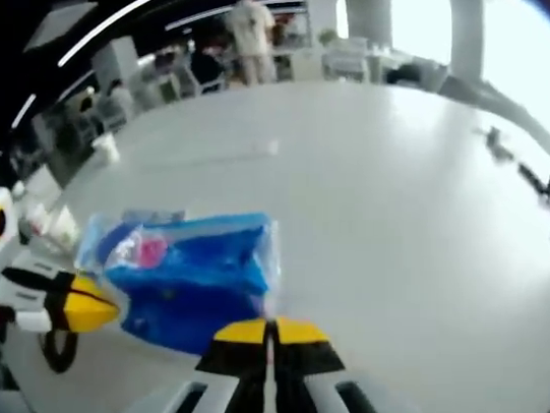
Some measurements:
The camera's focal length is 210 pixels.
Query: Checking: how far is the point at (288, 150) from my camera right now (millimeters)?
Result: 387 millimeters
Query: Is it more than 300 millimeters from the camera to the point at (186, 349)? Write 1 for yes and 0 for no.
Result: 0
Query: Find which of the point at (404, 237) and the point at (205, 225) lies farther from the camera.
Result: the point at (404, 237)
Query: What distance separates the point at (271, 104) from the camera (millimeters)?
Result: 592 millimeters
